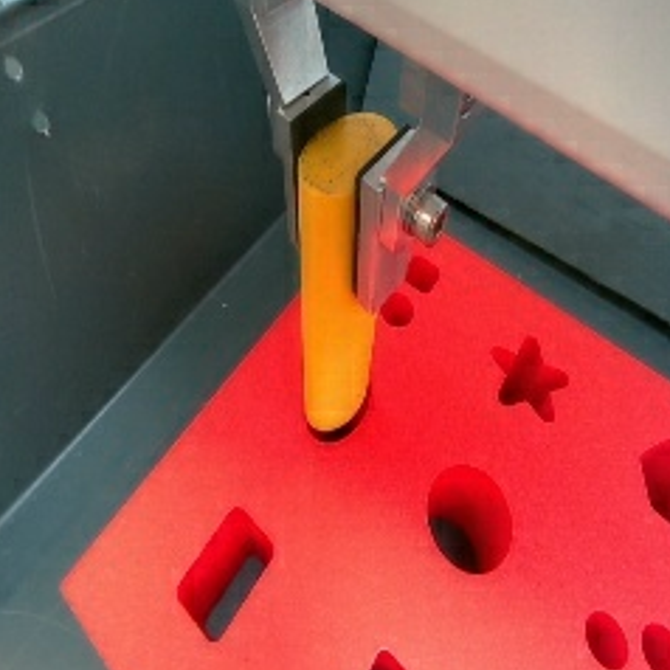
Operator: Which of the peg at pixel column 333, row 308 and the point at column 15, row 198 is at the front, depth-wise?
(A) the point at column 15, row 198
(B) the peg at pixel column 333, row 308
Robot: (B) the peg at pixel column 333, row 308
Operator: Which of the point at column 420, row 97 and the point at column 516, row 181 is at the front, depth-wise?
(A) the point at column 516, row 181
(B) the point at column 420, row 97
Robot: (B) the point at column 420, row 97
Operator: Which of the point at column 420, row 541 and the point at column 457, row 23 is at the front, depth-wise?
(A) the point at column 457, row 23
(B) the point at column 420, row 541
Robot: (A) the point at column 457, row 23
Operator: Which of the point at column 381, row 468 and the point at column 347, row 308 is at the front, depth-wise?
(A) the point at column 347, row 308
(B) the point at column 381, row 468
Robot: (A) the point at column 347, row 308
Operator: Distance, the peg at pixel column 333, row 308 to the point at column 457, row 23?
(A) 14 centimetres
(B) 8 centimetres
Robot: (B) 8 centimetres
